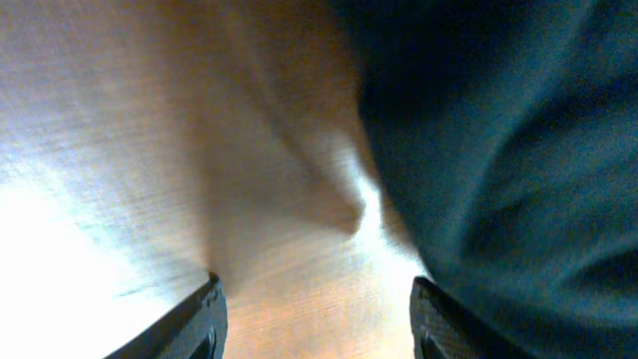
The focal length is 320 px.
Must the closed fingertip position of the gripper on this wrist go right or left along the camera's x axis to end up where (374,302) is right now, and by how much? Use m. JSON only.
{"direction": "right", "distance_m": 0.023}

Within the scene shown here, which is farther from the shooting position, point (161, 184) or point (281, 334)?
point (281, 334)

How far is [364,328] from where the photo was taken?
0.136m

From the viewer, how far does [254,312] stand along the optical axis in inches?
4.29

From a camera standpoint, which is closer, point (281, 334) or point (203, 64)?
point (203, 64)

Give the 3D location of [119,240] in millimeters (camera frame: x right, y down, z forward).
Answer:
(-49, 15, 79)

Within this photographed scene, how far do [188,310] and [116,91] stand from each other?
0.049 meters

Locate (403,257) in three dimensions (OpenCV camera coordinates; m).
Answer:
(0.031, 0.028, 0.119)

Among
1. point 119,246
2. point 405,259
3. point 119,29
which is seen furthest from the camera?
point 405,259

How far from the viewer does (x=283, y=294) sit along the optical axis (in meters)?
0.109

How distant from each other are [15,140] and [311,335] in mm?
110

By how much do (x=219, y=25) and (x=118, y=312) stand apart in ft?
0.271

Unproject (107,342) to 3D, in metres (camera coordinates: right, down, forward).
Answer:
(-0.064, 0.049, 0.096)

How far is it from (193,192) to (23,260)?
0.041 metres

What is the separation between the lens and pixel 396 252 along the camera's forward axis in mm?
115

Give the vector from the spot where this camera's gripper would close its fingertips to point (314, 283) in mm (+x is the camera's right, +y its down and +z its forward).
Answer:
(-1, 2, 15)

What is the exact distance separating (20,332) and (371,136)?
10.5 cm

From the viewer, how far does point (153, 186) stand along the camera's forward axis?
0.075 metres

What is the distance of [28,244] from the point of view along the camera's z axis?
0.073m

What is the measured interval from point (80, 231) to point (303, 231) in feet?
0.183

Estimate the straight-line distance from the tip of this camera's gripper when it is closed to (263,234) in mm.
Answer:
24

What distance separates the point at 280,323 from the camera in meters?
0.117

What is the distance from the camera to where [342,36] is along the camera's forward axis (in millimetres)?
68

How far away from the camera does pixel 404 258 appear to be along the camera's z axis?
0.119 meters

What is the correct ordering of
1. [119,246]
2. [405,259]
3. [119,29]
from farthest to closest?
[405,259]
[119,246]
[119,29]

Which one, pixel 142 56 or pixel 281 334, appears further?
pixel 281 334

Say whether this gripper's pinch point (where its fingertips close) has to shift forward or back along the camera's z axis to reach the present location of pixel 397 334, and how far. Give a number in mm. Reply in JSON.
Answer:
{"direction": "forward", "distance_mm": 53}
